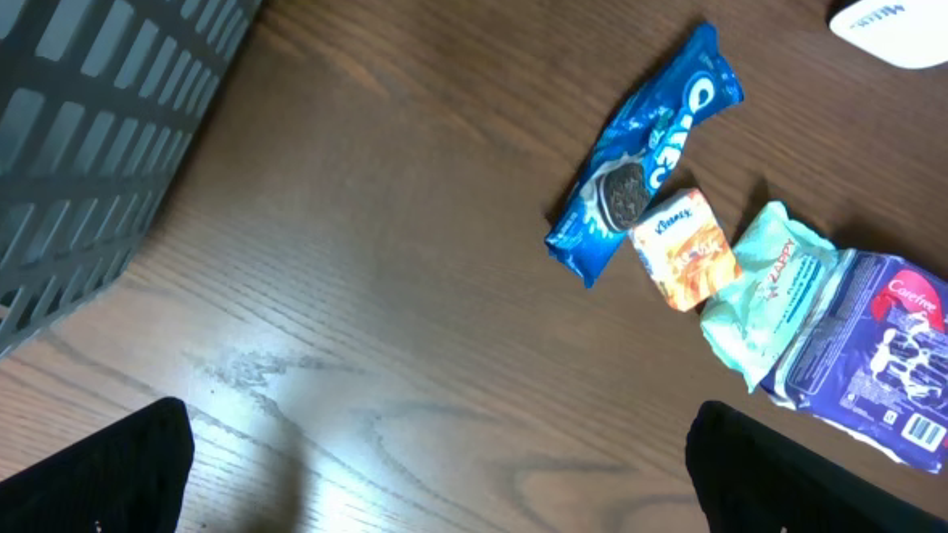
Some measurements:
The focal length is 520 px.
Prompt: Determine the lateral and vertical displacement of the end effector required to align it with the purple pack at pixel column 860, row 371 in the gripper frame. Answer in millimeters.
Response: 286 mm to the right, 158 mm down

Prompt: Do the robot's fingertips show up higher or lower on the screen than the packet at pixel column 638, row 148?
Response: lower

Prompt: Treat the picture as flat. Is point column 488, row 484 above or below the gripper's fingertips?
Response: below

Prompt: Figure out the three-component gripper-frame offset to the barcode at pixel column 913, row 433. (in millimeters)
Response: 332 mm to the right, 205 mm down, 195 mm forward

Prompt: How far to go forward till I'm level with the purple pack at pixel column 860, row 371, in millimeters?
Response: 206 mm

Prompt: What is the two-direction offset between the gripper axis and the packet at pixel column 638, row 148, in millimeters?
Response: 136 mm to the right, 25 mm down

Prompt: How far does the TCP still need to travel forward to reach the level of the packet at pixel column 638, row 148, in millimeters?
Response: 275 mm

